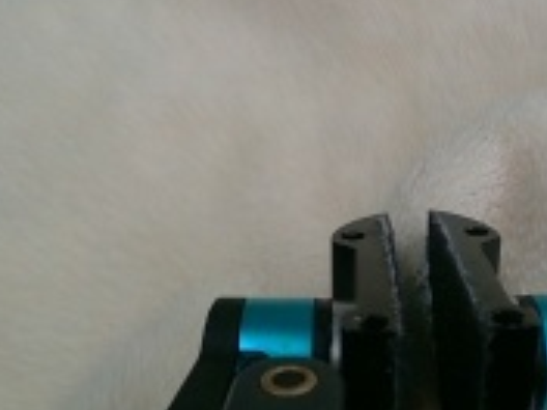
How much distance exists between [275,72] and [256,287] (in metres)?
0.066

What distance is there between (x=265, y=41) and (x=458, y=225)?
101 mm

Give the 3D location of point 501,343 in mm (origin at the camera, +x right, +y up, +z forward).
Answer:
(25, -15, 71)

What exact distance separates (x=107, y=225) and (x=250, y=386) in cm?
8.8

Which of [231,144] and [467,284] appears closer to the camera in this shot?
[467,284]

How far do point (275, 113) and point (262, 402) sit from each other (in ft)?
0.371

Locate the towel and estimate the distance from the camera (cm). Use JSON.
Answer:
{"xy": [147, 110], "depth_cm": 17.4}

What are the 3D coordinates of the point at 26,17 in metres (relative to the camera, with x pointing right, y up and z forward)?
(-0.074, 0.057, 0.217)

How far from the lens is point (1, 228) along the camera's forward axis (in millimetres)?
149

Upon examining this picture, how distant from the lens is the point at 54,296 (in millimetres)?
133

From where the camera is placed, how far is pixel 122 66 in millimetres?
185

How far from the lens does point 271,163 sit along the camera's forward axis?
0.528 ft

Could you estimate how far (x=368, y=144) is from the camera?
6.30 inches

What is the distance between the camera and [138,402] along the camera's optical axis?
0.367ft

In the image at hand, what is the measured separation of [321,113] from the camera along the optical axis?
0.168m

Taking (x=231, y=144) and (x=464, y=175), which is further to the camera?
(x=231, y=144)

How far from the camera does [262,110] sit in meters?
0.171

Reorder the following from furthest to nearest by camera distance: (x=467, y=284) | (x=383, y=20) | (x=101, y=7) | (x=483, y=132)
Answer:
(x=101, y=7), (x=383, y=20), (x=483, y=132), (x=467, y=284)
